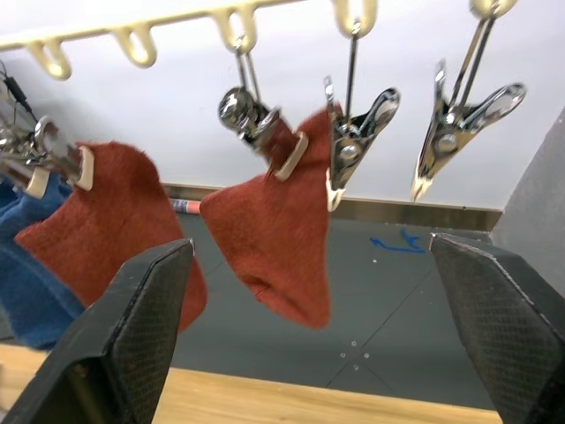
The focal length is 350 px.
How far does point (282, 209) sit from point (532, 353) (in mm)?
173

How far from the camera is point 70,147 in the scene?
0.178 m

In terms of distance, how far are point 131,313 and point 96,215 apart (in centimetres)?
15.5

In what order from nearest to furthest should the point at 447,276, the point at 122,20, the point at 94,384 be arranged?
the point at 94,384, the point at 447,276, the point at 122,20

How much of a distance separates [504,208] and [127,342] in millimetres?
1174

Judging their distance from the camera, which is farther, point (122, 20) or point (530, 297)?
point (122, 20)

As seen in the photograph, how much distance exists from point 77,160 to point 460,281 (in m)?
0.186

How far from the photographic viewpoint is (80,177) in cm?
18.4

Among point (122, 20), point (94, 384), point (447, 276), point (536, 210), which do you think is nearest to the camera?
point (94, 384)

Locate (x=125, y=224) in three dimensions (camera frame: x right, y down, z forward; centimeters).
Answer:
(-9.4, 0.7, 21.0)

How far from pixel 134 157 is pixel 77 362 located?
165 mm

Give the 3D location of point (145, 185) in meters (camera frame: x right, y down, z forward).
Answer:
(-0.084, -0.017, 0.214)

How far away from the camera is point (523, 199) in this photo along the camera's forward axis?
0.901 m

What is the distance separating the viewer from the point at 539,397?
63mm

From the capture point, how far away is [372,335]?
33.22 inches

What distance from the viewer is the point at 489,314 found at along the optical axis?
7.7cm

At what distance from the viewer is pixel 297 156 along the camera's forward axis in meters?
0.210

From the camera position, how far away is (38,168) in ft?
0.587

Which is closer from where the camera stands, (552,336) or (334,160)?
(552,336)

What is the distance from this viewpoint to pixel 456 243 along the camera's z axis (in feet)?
0.303

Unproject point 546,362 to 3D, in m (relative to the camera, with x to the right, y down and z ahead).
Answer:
(0.048, 0.027, 0.061)

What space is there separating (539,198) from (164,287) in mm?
1005

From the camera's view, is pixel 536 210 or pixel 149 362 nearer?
pixel 149 362
